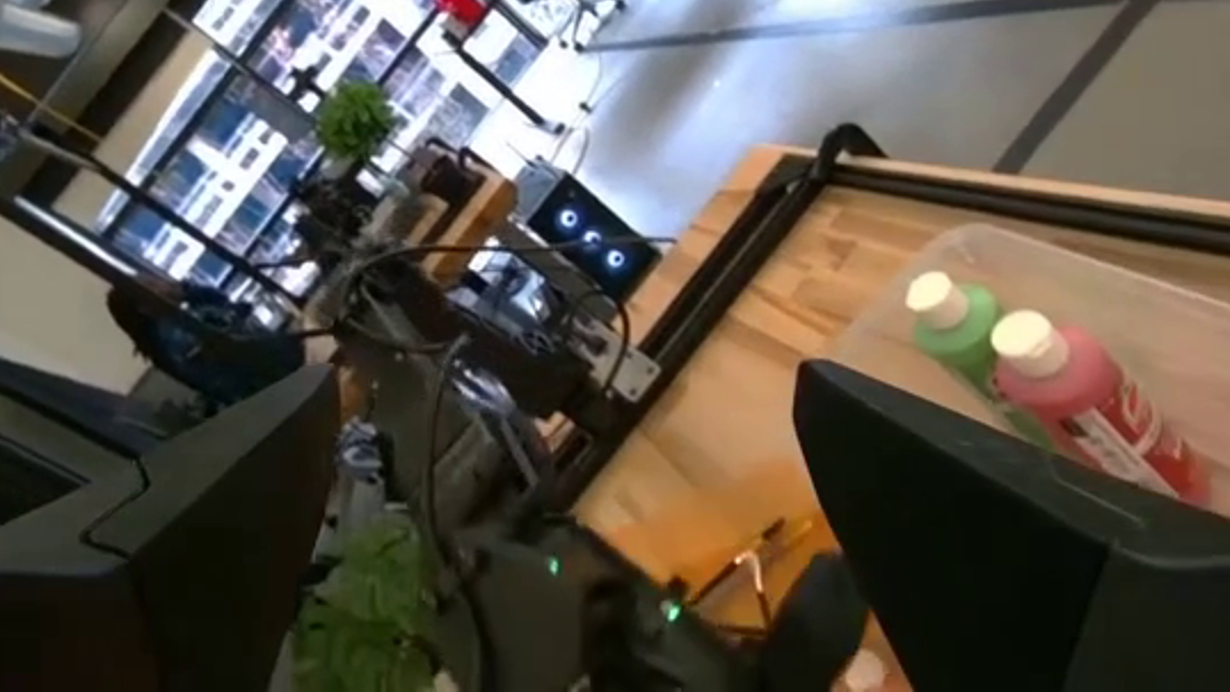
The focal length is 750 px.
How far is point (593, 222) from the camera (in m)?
2.63
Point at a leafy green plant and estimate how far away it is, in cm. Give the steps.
Pixel: (357, 113)
Edge pixels: (316, 121), (394, 121)
Apparent size = 394 - 316 = 78 px
Physical size ≈ 19.6 cm
Distance = focal length × physical size / apparent size = 750 × 19.6 / 78 = 188.5 cm
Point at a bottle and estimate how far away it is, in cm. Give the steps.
Pixel: (1057, 373)
Edge pixels: (1074, 445), (1128, 378)
Apparent size = √((1128 - 1074)² + (445 - 378)²) = 86 px
Physical size ≈ 4.3 cm
Distance = focal length × physical size / apparent size = 750 × 4.3 / 86 = 37.5 cm
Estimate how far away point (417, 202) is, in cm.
206.3
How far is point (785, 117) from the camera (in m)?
2.69
